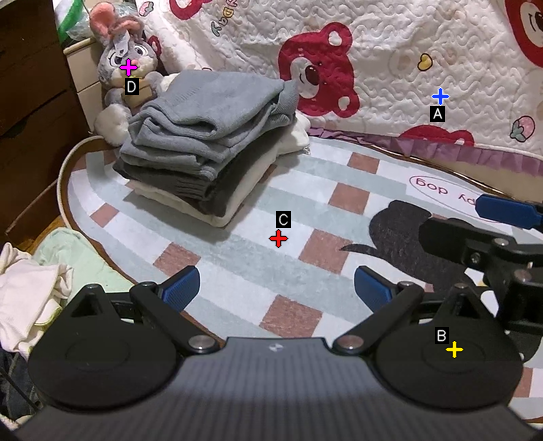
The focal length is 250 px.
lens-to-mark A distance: 42.8 cm
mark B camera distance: 4.9 cm
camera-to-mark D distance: 55.6 cm
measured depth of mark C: 41.1 cm
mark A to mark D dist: 81.4 cm
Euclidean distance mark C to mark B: 36.5 cm
